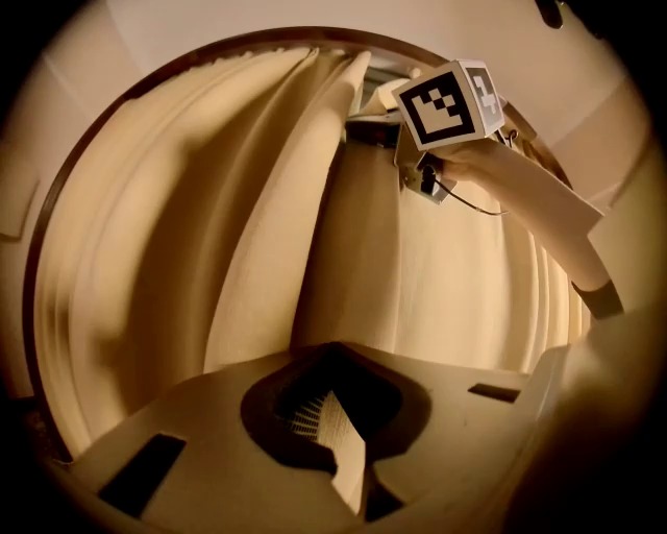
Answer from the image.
depth to the surface at column 415, row 184 (inches)	7
more remote of the surface at column 427, row 176 and the surface at column 415, row 127	surface at column 427, row 176
sensor-to-surface at column 430, row 130 distance (inches)	4
the surface at column 437, row 195 depth value (inches)	7
the surface at column 427, row 170 distance from viewpoint (inches)	6
